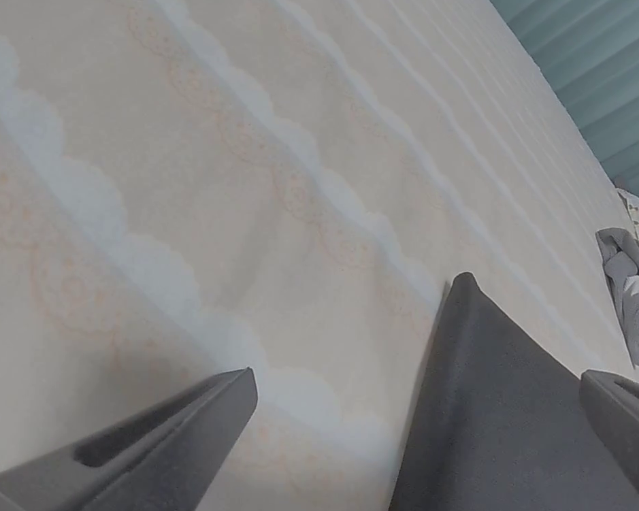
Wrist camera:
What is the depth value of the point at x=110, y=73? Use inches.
4.3 inches

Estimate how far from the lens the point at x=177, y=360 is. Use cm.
9.6 centimetres

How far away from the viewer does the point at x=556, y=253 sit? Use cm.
29.9 centimetres

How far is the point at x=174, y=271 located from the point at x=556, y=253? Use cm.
33.7 centimetres

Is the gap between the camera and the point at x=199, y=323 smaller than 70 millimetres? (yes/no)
no

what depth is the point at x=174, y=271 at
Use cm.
10.4 centimetres

